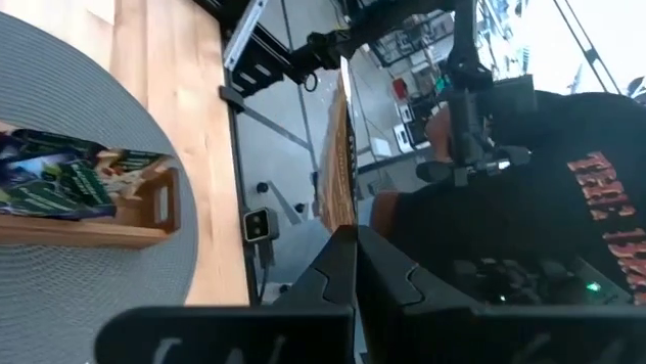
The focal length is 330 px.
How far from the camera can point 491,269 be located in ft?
1.723

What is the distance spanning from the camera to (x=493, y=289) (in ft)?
1.670

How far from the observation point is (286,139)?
2403mm

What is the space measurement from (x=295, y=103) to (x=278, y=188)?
3.175 feet

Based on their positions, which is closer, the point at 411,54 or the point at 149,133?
the point at 149,133

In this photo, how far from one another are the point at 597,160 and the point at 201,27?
688mm

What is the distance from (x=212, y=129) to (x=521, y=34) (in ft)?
13.565

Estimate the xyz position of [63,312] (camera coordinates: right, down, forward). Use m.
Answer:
(-0.221, 0.111, 0.279)

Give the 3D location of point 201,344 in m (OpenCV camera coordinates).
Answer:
(-0.013, 0.017, 0.035)

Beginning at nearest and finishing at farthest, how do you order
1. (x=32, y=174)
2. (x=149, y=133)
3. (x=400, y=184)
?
1. (x=32, y=174)
2. (x=149, y=133)
3. (x=400, y=184)

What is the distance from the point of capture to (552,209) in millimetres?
504

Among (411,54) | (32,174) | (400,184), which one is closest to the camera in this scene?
(32,174)

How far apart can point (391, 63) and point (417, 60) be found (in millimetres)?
387

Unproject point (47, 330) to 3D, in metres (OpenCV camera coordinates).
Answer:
(-0.224, 0.121, 0.266)

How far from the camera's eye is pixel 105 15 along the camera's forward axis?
1.394 ft

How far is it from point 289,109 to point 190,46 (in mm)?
2101

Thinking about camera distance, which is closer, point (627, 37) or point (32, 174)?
point (32, 174)

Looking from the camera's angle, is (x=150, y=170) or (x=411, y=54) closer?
(x=150, y=170)

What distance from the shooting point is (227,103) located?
1.925 feet

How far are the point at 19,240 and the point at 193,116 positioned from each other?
0.939ft

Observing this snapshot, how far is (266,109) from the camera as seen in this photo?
230.8 centimetres

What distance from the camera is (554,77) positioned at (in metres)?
3.275

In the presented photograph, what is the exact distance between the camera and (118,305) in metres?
0.318
